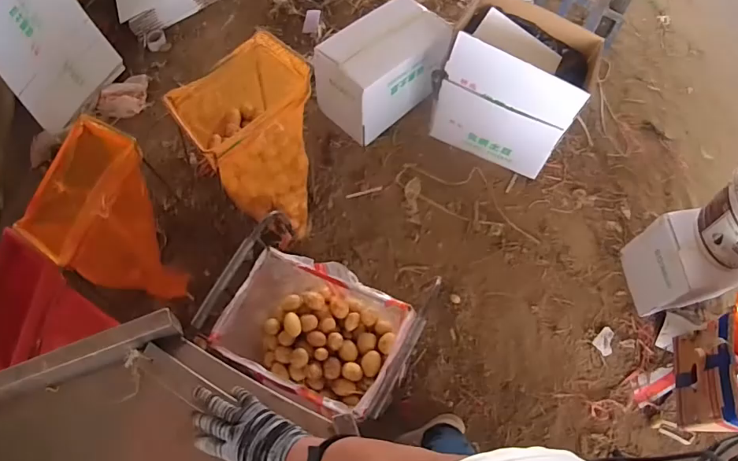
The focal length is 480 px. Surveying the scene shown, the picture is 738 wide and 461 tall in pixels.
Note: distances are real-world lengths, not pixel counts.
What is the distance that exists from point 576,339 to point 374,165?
83.9 centimetres

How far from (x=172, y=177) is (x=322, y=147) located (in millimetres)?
538

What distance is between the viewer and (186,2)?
1.787 metres

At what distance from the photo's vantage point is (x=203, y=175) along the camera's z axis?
5.069 ft

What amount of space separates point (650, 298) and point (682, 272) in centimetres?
15.6

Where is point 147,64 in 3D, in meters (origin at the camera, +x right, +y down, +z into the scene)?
(-0.948, -0.648, 1.764)

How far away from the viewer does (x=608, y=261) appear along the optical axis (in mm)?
1422

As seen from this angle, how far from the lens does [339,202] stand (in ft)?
4.992

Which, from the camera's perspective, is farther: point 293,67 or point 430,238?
point 430,238

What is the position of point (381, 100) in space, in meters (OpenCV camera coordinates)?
(0.032, -0.396, 1.444)

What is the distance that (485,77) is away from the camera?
4.073 feet

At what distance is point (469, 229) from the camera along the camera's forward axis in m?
1.472

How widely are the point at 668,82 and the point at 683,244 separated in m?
1.074

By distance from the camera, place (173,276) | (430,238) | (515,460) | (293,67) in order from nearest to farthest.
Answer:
(515,460), (293,67), (173,276), (430,238)

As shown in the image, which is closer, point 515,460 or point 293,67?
point 515,460

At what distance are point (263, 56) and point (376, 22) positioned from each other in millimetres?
474

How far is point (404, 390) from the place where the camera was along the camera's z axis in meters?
1.286

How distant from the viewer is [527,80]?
3.835ft

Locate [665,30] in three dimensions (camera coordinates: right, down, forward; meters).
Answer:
(1.408, -0.989, 1.881)

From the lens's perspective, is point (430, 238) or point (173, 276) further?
point (430, 238)

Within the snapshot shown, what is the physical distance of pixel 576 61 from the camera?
126.1 centimetres

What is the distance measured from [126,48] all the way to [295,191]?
115.2 centimetres

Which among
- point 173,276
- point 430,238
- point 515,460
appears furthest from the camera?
point 430,238
